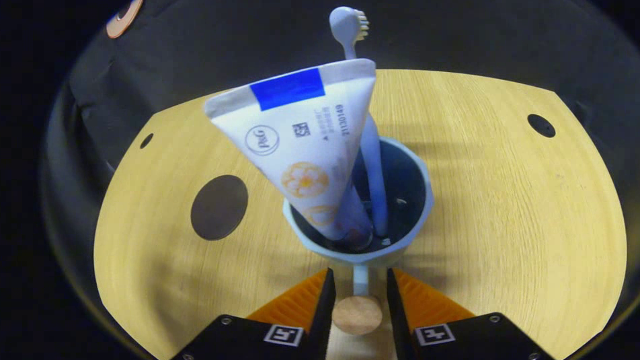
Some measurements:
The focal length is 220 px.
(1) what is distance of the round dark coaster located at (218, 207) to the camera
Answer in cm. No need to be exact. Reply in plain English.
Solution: The z-distance from the camera to the round dark coaster located at (218, 207) is 25 cm.
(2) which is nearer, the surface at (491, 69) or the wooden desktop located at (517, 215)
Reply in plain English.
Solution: Of the surface at (491, 69) and the wooden desktop located at (517, 215), nearest the camera position is the wooden desktop located at (517, 215).
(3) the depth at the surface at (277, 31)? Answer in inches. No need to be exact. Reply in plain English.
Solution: Along the camera's viewing axis, the surface at (277, 31) is 10 in out.
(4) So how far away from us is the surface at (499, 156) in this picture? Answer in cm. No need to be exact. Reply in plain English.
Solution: From the lens, the surface at (499, 156) is about 20 cm away.
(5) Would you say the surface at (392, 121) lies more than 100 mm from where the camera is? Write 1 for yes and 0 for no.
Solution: 1
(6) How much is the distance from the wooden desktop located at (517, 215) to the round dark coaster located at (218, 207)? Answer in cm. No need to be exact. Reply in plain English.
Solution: The real-world distance between the wooden desktop located at (517, 215) and the round dark coaster located at (218, 207) is approximately 35 cm.
